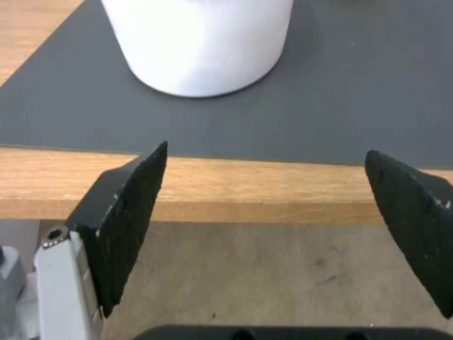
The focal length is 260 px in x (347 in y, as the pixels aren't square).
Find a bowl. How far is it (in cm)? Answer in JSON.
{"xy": [198, 35], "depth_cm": 21.3}
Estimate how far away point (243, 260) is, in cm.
98.8
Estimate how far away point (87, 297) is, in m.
0.071
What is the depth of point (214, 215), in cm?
20.5
